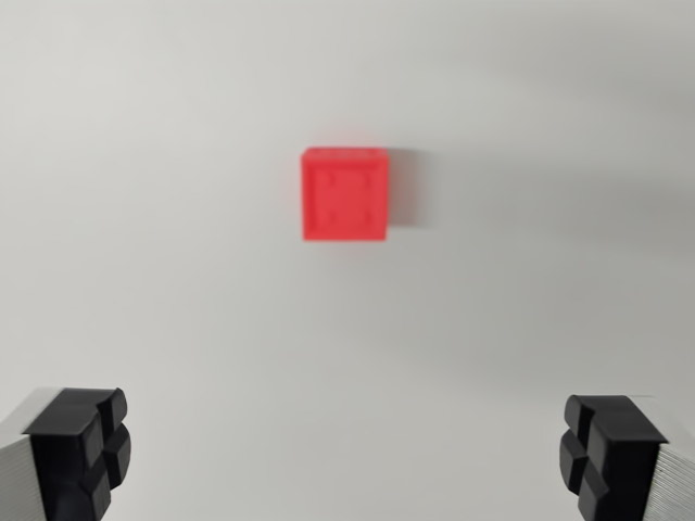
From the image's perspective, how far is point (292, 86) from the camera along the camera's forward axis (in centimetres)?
36.8

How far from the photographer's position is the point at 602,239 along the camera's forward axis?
39.8cm

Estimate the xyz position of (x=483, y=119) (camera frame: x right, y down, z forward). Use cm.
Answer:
(8.7, -9.7, 37.5)

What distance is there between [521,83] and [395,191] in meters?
0.109

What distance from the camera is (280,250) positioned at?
0.399m

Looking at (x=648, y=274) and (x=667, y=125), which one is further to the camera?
(x=648, y=274)

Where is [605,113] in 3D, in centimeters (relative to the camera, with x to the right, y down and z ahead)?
(16.8, -10.0, 37.4)

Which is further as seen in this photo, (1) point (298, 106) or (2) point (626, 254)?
(2) point (626, 254)

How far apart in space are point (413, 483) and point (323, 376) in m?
0.122

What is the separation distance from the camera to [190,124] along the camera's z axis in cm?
37.4

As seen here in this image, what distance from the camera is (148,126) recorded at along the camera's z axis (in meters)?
0.374

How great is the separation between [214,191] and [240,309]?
9.0 centimetres

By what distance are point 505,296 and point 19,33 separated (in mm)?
376

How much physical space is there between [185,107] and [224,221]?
0.265 ft

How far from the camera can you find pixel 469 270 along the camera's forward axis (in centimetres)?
40.4

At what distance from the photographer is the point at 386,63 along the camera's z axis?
1.195 ft

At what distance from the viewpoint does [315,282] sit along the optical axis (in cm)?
40.6

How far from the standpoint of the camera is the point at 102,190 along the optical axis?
1.266 feet

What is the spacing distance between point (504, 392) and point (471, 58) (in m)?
0.249

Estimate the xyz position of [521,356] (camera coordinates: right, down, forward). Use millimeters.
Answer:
(127, 73, 424)
